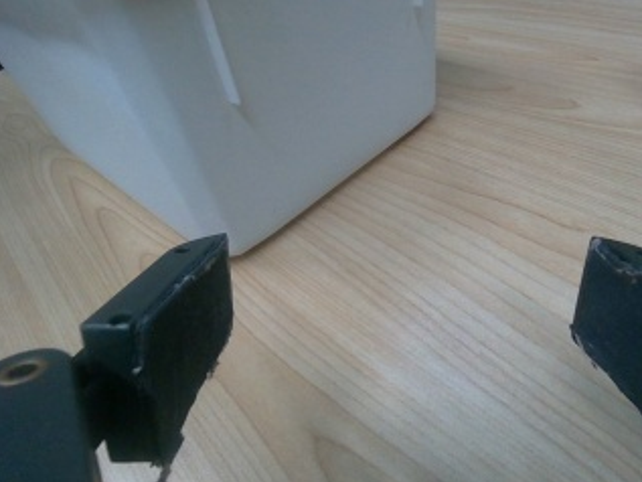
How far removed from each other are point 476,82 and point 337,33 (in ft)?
0.46

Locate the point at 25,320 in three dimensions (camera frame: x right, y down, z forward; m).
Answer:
(-0.125, 0.034, 0.198)

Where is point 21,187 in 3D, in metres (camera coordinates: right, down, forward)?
(-0.185, -0.033, 0.289)

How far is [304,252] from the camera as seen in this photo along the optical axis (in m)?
0.19

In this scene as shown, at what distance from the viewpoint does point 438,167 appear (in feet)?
0.72

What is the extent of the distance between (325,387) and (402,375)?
2.5 cm

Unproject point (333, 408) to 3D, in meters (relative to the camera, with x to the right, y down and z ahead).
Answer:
(0.004, 0.053, 0.139)

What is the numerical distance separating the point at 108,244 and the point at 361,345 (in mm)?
144

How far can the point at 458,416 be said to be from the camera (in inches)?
5.02

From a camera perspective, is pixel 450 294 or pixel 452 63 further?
pixel 452 63

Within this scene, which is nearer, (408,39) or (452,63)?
(408,39)

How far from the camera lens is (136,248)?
8.66 inches

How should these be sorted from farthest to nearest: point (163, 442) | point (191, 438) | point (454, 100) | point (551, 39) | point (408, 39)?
point (551, 39) → point (454, 100) → point (408, 39) → point (191, 438) → point (163, 442)

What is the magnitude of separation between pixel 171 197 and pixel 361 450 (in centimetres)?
11.9

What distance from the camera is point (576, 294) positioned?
0.487 feet

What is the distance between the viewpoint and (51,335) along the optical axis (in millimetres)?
189

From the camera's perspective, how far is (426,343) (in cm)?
14.8

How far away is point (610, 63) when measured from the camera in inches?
10.34

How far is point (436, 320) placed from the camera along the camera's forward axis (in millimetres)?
153

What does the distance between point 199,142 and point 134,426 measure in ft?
0.35

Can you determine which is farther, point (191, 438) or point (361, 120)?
point (361, 120)

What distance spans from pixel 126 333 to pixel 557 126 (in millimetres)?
234

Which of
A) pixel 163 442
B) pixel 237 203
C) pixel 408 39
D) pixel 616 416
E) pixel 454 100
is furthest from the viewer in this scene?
pixel 454 100
